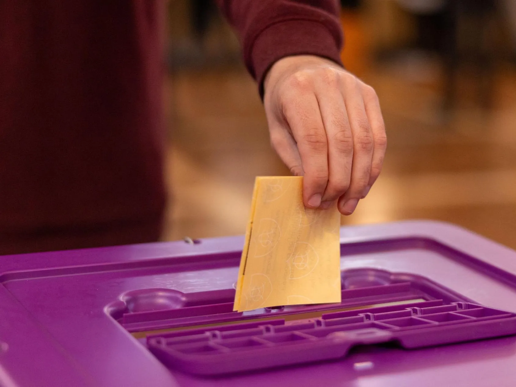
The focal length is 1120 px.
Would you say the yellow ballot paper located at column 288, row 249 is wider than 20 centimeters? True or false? false
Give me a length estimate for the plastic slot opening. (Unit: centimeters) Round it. 26
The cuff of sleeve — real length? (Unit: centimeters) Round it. 10
